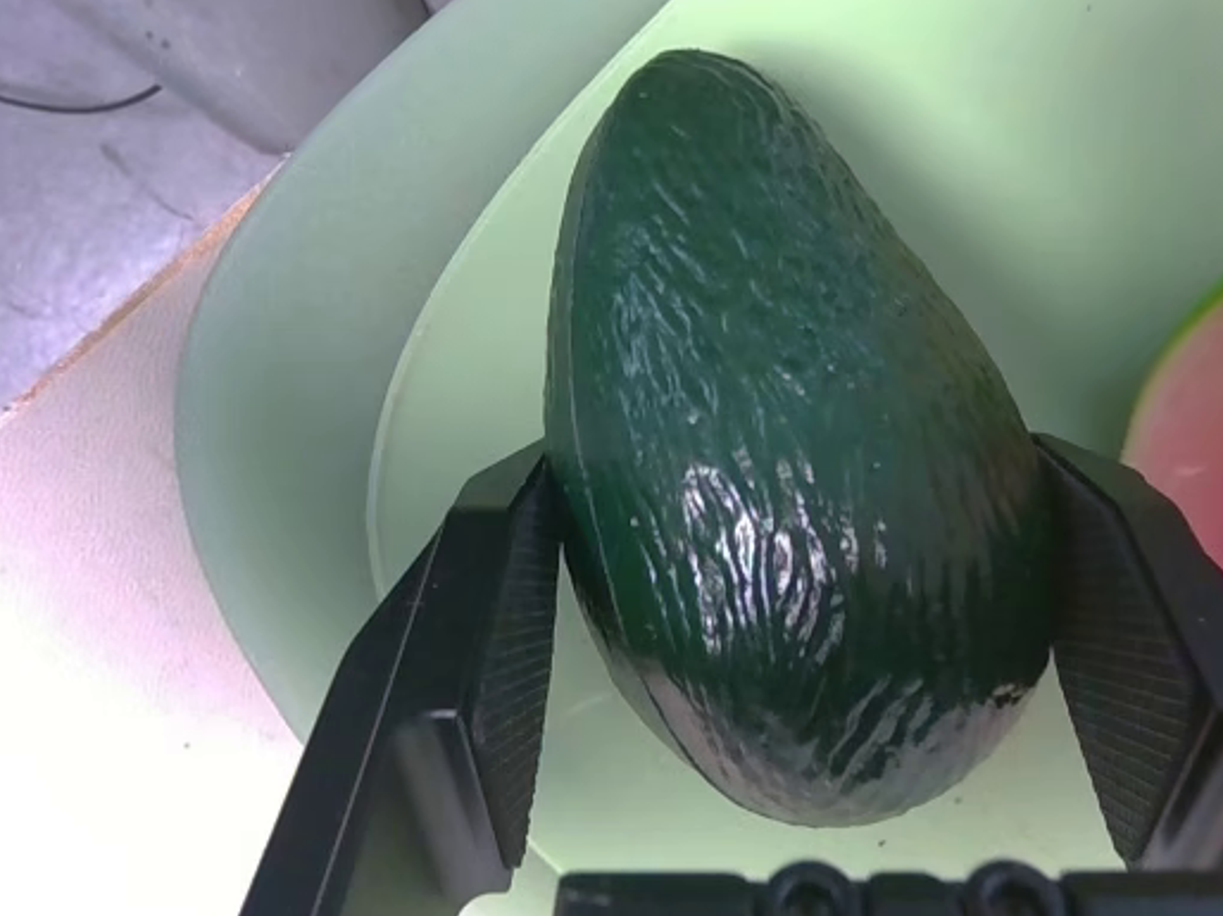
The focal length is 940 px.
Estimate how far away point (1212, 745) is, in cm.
8.7
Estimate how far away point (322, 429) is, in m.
0.135
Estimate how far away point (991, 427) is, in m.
0.117
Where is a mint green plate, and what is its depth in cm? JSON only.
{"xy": [1086, 60], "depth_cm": 15.3}
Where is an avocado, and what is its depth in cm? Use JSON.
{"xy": [791, 448], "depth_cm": 10.6}
